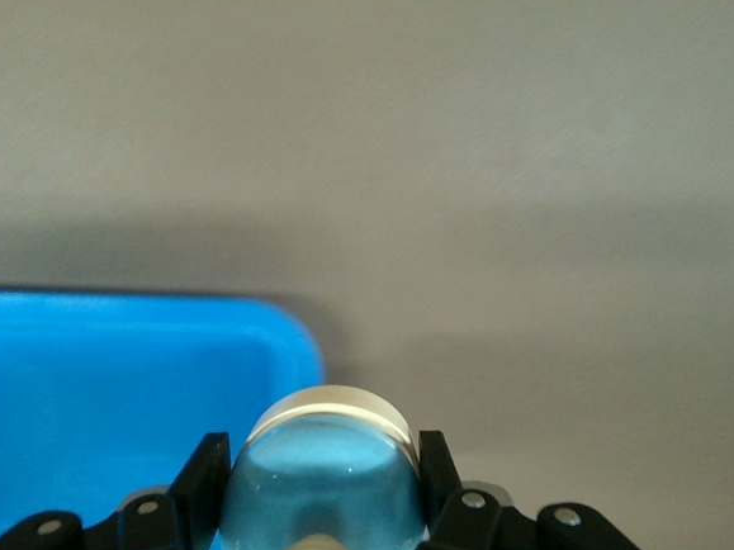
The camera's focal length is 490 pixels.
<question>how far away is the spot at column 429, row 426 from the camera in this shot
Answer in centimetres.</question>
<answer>26.0 cm</answer>
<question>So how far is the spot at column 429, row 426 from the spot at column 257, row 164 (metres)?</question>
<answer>0.160 m</answer>
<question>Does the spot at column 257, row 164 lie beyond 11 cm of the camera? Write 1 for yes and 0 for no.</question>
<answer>1</answer>
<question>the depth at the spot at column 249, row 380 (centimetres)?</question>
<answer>24.5 cm</answer>
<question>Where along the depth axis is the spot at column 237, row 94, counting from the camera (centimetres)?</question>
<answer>22.7 cm</answer>
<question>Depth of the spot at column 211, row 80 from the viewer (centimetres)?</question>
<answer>22.5 cm</answer>
